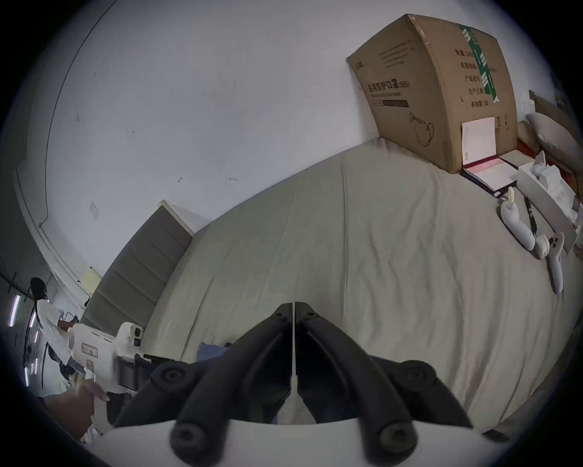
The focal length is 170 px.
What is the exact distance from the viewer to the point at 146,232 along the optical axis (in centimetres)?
86.5

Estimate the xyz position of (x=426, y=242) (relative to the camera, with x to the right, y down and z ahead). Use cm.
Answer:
(28.2, 1.7, 28.9)

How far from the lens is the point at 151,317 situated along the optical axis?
0.66 m

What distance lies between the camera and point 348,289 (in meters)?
0.32

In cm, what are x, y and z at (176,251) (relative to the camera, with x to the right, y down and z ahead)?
(-80.6, 12.3, 104.1)

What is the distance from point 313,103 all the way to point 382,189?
63.2 centimetres

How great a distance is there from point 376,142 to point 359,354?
1.00m

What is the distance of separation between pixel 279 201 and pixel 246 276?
408mm

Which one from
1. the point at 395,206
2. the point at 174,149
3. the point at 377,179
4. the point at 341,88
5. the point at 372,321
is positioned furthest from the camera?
the point at 174,149

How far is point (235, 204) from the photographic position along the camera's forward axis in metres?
1.13

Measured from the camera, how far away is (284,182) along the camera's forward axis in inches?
37.43

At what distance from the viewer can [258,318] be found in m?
0.37

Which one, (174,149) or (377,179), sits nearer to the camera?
(377,179)

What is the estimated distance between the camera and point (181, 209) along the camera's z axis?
114.7cm

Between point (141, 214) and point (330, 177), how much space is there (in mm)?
1588

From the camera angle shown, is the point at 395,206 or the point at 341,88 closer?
the point at 395,206

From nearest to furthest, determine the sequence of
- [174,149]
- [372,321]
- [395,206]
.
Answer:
[372,321] < [395,206] < [174,149]

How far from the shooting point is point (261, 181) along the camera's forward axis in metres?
1.03

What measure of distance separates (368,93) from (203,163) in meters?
1.03

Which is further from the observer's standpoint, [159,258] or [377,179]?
[159,258]

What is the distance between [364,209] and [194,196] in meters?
1.11

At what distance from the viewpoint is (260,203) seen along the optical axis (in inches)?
35.24

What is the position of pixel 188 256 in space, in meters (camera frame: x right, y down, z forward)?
(-0.644, 0.142, 0.954)
